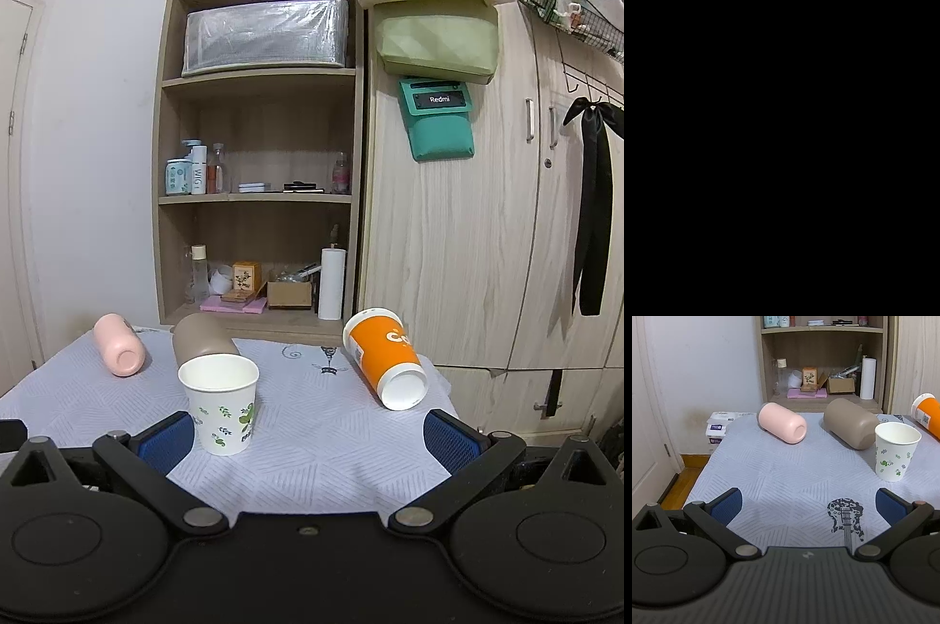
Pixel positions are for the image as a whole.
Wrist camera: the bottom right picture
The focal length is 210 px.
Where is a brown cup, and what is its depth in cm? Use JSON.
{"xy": [851, 427], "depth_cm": 38.1}
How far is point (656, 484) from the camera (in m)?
1.166
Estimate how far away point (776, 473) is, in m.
0.349
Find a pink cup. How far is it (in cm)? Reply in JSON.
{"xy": [781, 422], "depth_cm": 40.8}
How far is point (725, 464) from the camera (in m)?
0.371
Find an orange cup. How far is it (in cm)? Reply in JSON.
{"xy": [936, 418], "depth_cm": 41.6}
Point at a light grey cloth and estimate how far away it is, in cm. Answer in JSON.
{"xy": [792, 475], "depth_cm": 34.5}
